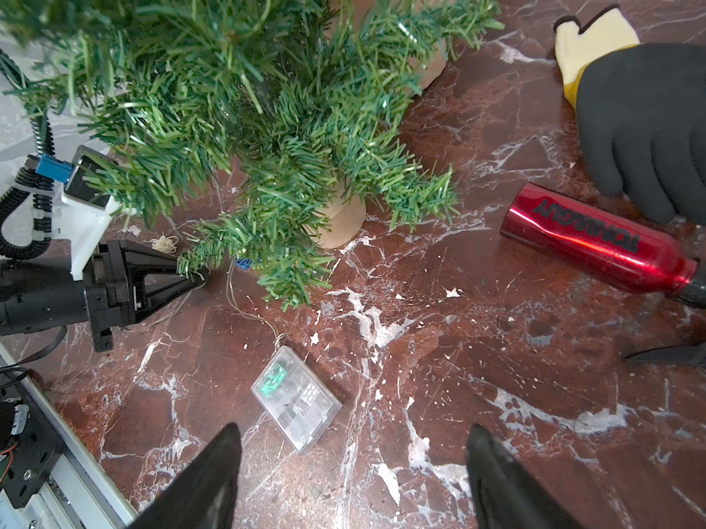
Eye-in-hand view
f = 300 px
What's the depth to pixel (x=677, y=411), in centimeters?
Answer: 20.6 cm.
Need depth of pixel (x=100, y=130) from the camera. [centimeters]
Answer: 15.1 cm.
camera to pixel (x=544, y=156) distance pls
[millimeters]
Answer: 305 mm.
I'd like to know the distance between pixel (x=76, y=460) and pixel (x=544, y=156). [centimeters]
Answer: 60.8 cm.
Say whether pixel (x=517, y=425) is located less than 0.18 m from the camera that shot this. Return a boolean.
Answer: False
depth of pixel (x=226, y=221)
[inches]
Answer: 6.7 in.
